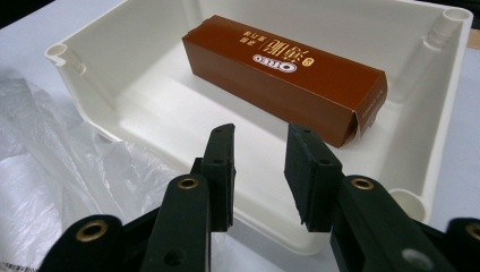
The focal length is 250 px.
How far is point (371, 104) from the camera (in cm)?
18.9
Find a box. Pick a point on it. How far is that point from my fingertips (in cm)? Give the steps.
Where the fingertips would meet: at (259, 150), depth ~ 11.2 cm
Box: at (318, 90), depth ~ 18.9 cm
Forward = object depth - fingertip depth = 18.9 - 11.2 = 7.7 cm
Right of the fingertips ~ 5.2 cm
Down from the fingertips ~ -4.2 cm
Straight-line distance = sqrt(forward**2 + right**2 + down**2) = sqrt(7.7**2 + 5.2**2 + (-4.2)**2) = 10.2 cm
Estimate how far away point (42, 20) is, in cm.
41.1
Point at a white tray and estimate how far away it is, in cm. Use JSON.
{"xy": [148, 104], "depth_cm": 26.9}
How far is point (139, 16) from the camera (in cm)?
26.1
